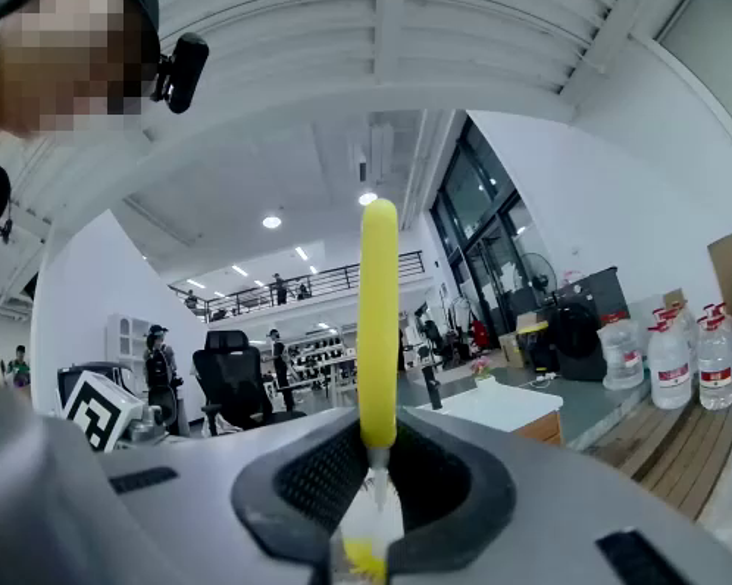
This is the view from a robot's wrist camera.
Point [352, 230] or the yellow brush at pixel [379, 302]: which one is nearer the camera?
Comparing how far point [352, 230] and the yellow brush at pixel [379, 302] are from the camera, the nearer is the yellow brush at pixel [379, 302].

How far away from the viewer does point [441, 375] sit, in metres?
Measured from the camera, point [441, 375] is 3.939 metres away.

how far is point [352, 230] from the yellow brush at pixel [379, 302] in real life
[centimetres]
The distance from the yellow brush at pixel [379, 302] to point [352, 230] is 714.5 centimetres.

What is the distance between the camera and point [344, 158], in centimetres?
Looking through the camera, point [344, 158] is about 461.8 centimetres away.

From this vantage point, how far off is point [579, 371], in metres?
Point [579, 371] sits 1.371 metres from the camera.

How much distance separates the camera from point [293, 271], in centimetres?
Point [293, 271] is at a depth of 682.1 centimetres.

